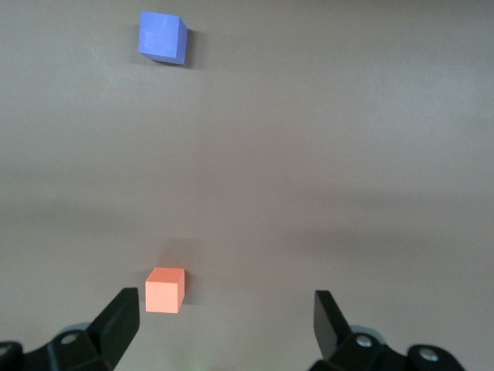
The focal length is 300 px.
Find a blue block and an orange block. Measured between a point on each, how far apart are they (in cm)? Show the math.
Blue block: pixel (162, 31), depth ≈ 45.7 cm
Orange block: pixel (165, 282), depth ≈ 55.1 cm
Difference across the image ≈ 41.7 cm
Depth difference = 55.1 − 45.7 = 9.4 cm
Distance = √(difference across the image² + depth difference²) = √(41.7² + 9.4²) = 42.7 cm
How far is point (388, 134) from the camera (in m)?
0.549
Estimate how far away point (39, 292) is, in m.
0.619
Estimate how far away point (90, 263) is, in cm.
60.4
